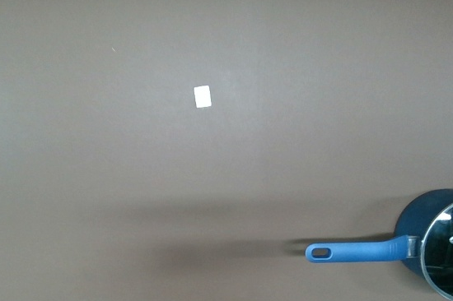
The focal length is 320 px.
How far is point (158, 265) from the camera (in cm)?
56.8
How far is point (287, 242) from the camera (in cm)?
55.6
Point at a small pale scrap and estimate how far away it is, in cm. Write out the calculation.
Pixel: (203, 98)
Edges: (201, 85), (203, 107)
Apparent size = sqrt((203 - 201)^2 + (107 - 85)^2) = 22 px
Physical size: about 3.4 cm
Depth = focal length * physical size / apparent size = 320 * 3.4 / 22 = 49.5 cm
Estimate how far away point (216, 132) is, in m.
0.525
